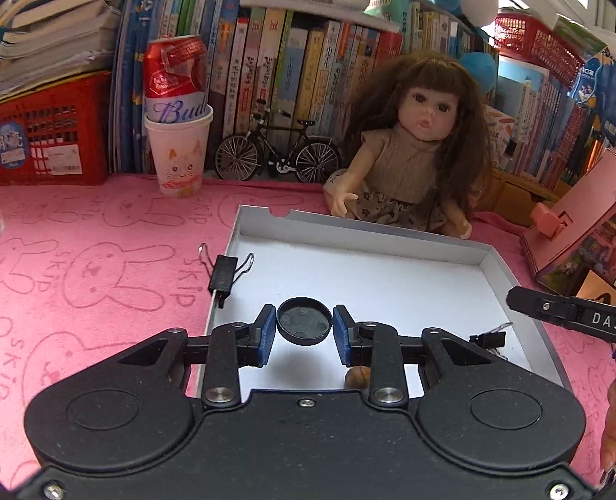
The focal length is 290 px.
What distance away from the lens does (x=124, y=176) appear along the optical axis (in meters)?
0.321

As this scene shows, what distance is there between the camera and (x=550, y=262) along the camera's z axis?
30.1cm

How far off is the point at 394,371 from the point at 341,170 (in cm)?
31.0

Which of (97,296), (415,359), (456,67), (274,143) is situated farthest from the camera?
(274,143)

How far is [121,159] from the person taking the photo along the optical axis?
0.315 metres

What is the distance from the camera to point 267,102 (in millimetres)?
341

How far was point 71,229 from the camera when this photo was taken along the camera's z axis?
9.03 inches

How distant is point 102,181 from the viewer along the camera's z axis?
0.303 metres

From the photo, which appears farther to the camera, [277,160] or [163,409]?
[277,160]

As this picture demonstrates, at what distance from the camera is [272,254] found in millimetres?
264

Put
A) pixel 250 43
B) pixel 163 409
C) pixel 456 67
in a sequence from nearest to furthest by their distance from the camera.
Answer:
pixel 163 409, pixel 456 67, pixel 250 43

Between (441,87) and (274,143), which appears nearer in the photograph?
(441,87)

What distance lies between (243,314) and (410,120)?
253mm

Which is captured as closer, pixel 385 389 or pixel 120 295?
pixel 385 389

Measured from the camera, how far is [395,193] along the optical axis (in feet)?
1.087

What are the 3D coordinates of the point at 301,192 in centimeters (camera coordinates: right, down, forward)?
(-0.9, -7.4, 36.9)

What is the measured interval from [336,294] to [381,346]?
0.156 m

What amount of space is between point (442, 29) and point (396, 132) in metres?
0.236

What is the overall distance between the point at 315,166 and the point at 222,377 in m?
0.344

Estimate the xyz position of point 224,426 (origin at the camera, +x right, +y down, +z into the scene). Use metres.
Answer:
(-0.017, 0.037, 0.050)

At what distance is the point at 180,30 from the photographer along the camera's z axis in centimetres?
24.2

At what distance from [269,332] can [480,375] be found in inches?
3.48

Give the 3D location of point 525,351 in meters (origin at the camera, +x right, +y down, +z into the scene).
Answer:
(0.228, 0.108, 0.223)
